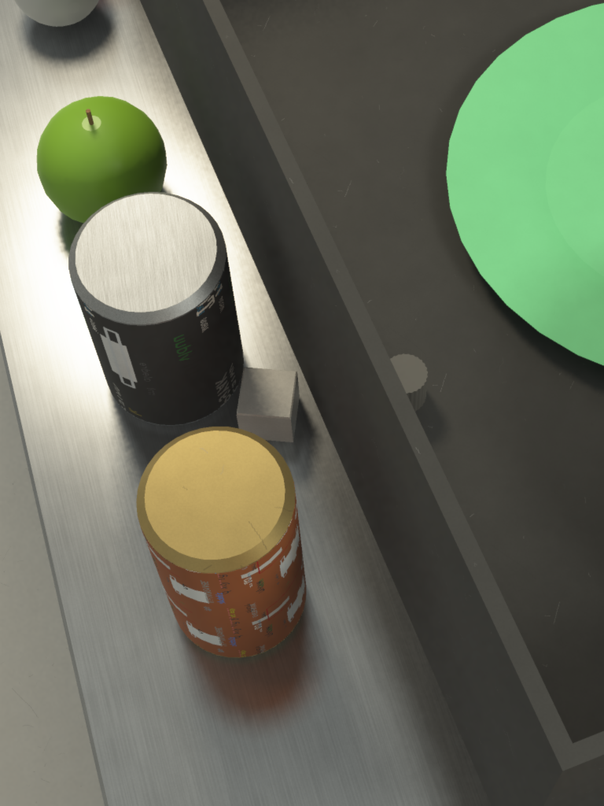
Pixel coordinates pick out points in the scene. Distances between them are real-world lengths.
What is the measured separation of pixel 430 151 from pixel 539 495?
8.73 inches

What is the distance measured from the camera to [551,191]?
76.2cm

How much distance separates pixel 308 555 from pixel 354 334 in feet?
0.548

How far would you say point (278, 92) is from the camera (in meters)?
0.809

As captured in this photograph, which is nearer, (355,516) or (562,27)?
(355,516)

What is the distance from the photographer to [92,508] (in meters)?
0.691

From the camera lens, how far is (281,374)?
69.1 cm

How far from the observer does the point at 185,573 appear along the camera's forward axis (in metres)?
0.554

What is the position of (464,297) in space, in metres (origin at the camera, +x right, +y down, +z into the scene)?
(0.088, -0.057, 0.737)

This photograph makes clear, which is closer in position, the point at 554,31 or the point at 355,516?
the point at 355,516

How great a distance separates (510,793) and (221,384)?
0.824ft

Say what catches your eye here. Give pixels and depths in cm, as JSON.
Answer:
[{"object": "cube", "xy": [269, 403], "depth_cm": 68.4}]

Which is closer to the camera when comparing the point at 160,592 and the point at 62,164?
the point at 160,592

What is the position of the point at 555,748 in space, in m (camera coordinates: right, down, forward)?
(0.085, 0.116, 0.457)

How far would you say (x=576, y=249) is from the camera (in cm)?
74.4

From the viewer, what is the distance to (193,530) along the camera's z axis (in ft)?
1.808

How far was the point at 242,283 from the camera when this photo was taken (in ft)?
2.463

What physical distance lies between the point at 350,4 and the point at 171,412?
12.04 inches
